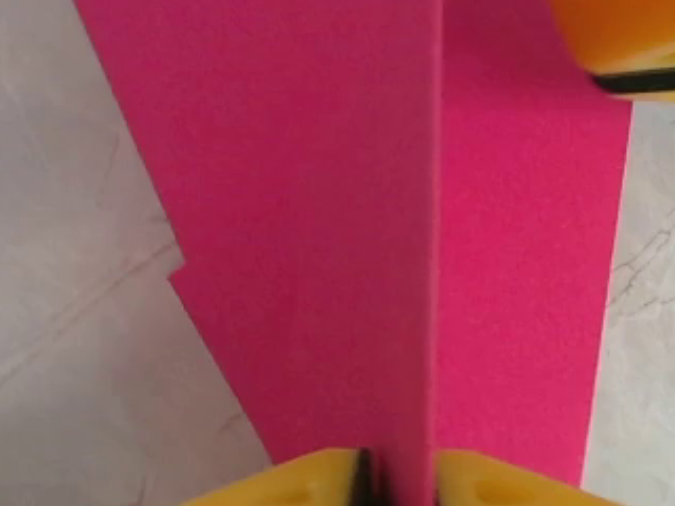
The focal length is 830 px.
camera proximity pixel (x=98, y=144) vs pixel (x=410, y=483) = pixel (x=410, y=483)
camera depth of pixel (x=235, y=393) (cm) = 11.8
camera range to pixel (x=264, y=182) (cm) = 12.6
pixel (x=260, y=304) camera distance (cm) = 12.0
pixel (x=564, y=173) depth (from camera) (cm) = 15.0
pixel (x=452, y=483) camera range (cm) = 8.0
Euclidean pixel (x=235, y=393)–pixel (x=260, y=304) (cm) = 1.3
